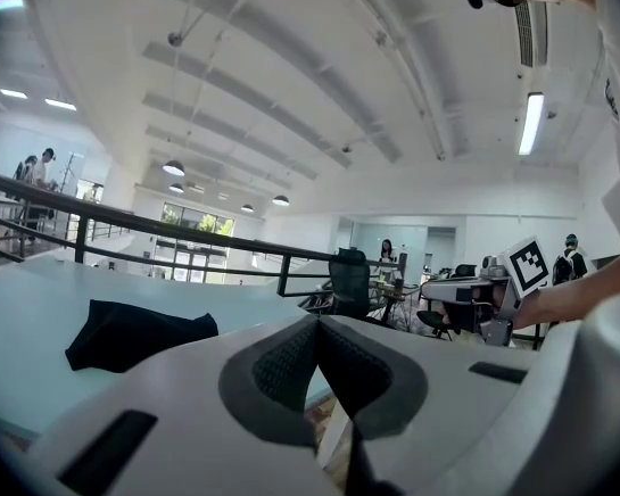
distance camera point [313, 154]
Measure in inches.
It's 179.1 inches away.

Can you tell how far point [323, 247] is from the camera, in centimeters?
That's 544.1 centimeters.

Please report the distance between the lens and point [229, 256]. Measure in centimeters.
The depth is 760.7 centimeters.

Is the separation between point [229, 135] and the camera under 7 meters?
yep

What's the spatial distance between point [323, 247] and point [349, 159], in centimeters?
278.2 centimeters

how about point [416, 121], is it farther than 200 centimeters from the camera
yep

